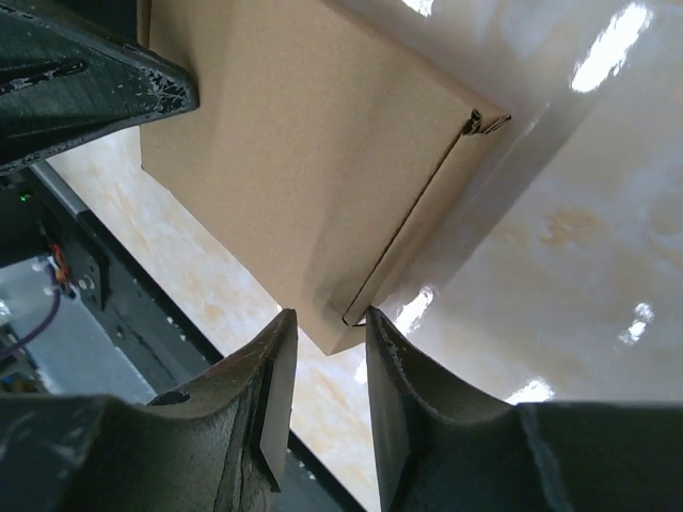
(1) Does the spot at pixel <256, 143> lie beyond 20 cm of the camera?
A) No B) Yes
Solution: A
(2) camera to the spot at pixel <672, 288> distance pls
A) 10.6 cm B) 7.5 cm
Solution: A
(3) What's the depth to the spot at pixel <426, 382>?
A) 1.1 cm B) 2.1 cm C) 8.4 cm D) 4.2 cm
Solution: C
